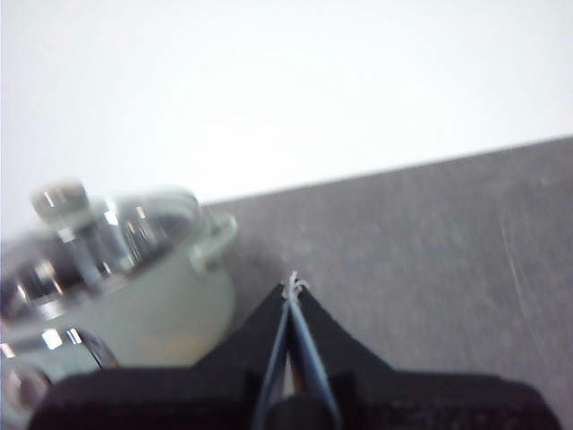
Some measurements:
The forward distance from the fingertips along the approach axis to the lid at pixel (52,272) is 29.3 centimeters.
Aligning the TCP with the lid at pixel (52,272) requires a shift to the left.
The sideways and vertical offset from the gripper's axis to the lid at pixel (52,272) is 26.8 centimeters left and 15.2 centimeters down.
